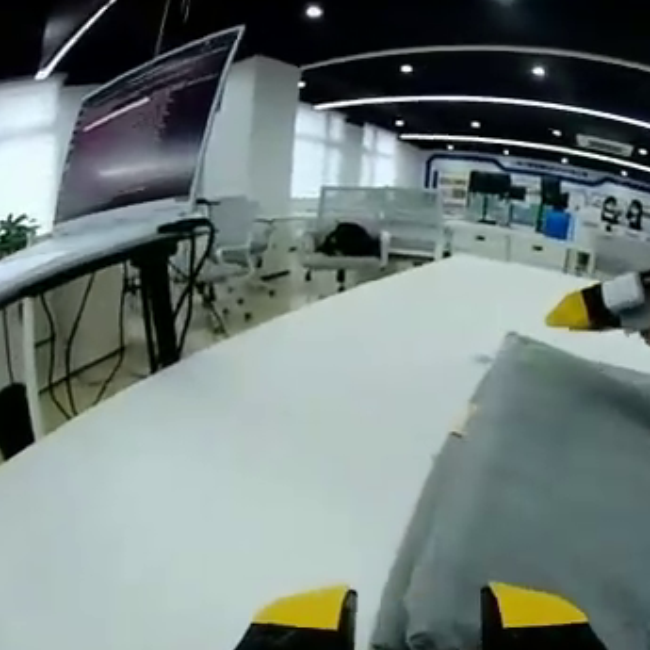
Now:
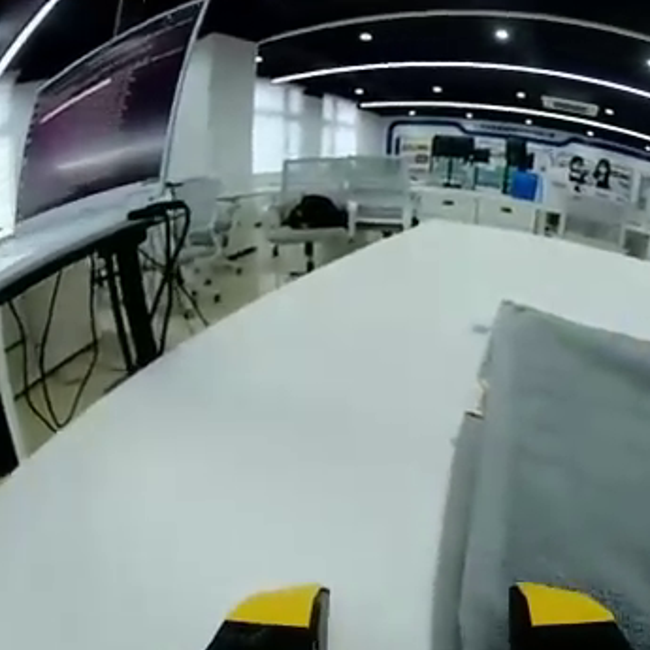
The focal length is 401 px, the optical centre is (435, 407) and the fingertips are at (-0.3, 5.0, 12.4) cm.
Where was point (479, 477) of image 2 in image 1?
[449, 491]
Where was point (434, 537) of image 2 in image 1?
[396, 545]
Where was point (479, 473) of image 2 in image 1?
[449, 487]
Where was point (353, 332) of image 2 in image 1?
[360, 353]
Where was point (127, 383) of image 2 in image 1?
[140, 384]
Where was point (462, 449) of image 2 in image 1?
[440, 464]
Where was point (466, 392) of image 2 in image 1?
[455, 415]
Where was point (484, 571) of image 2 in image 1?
[442, 579]
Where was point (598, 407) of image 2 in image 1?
[581, 435]
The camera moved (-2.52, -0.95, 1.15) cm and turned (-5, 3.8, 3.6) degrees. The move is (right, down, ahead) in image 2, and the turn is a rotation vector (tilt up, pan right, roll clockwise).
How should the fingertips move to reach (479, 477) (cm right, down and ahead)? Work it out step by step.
Same point in image 1: (449, 491)
Lens distortion: small
Corrected for the turn = (449, 491) rotated by (5, -3.8, -3.6) degrees = (426, 455)
Parallax in x = 426 - 479 = -53 px
Pixels from centre = 426 - 435 = -9 px
Depth = (focal length * move right - pixels from centre * move ahead) / parallax = (401 * (-2.52) - (-9) * 1.15) / (-53) = (-1010.52 - (-10.35)) / (-53) = -1000.17 / (-53) = 18.9 cm
Right of the camera = (x - centre x) * depth / focal length = (479 - 435) * 18.9 / 401 = 2.1 cm
Down from the camera = (y - centre y) * depth / focal length = (477 - 407) * 18.9 / 401 = 3.3 cm
Offset = (right, down, depth) - fingertips = (2.1, 3.3, 18.9) - (-0.3, 5.0, 12.4) = (2.4, -1.7, 6.5) cm
Would closing now pinch that exact spot? no
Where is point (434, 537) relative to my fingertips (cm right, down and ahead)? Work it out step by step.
Same point in image 1: (396, 545)
Lens distortion: small
Corrected for the turn = (396, 545) rotated by (5, -3.8, -3.6) degrees = (378, 511)
Parallax in x = 378 - 434 = -56 px
Pixels from centre = 378 - 435 = -57 px
Depth = (focal length * move right - pixels from centre * move ahead) / parallax = (401 * (-2.52) - (-57) * 1.15) / (-56) = (-1010.52 - (-65.55)) / (-56) = -944.97 / (-56) = 16.9 cm
Right of the camera ≈ -0.1 cm
Down from the camera ≈ 5.7 cm
Offset = (right, down, depth) - fingertips = (-0.1, 5.7, 16.9) - (-0.3, 5.0, 12.4) = (0.2, 0.7, 4.5) cm
Would closing now pinch that exact spot? no
